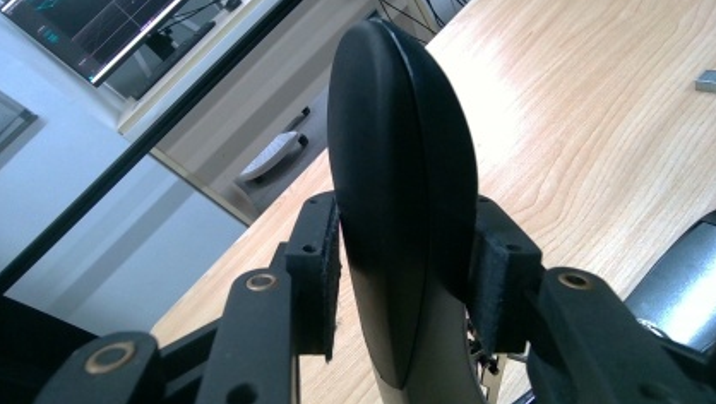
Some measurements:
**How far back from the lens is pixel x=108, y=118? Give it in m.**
1.287 meters

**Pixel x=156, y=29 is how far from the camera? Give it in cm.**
159.5 centimeters

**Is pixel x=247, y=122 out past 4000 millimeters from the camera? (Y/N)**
N

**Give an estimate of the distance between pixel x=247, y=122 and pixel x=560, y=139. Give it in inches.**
53.1 inches

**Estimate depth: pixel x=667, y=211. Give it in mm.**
248 millimeters

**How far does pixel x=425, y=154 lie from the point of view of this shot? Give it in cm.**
6.7 centimeters

